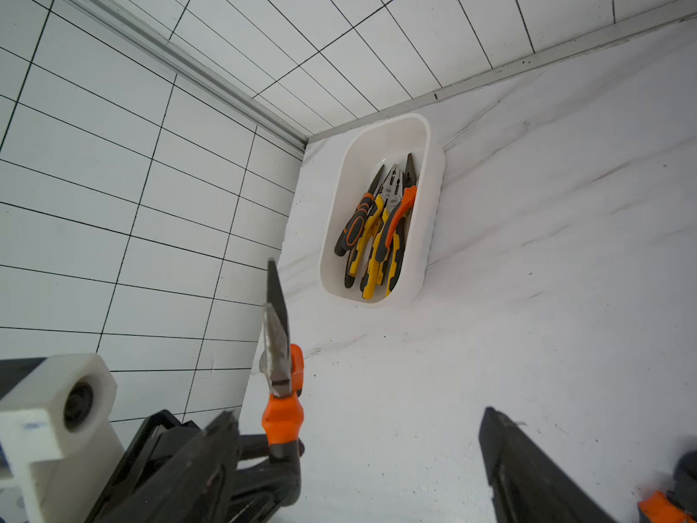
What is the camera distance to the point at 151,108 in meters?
0.557

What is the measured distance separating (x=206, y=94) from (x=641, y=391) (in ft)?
2.552

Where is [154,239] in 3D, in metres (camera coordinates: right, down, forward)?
(-0.367, -0.039, 0.573)

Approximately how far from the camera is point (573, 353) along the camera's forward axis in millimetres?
257

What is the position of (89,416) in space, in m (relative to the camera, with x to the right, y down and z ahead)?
(-0.096, 0.054, 0.113)

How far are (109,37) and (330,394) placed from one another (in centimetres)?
66.9

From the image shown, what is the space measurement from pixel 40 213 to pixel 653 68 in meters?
0.795

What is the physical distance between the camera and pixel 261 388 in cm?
60.9

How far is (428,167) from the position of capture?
0.352 metres

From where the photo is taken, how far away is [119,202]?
53.5 cm

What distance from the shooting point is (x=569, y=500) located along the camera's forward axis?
5.9 cm

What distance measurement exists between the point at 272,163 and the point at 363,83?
1.021 feet

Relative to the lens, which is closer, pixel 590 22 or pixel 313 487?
pixel 590 22

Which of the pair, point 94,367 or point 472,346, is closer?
point 94,367

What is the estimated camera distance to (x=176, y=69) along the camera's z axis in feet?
1.901

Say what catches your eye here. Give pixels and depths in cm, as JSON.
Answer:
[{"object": "storage box", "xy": [430, 148], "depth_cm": 35.3}]

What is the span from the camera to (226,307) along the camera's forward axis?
26.50 inches
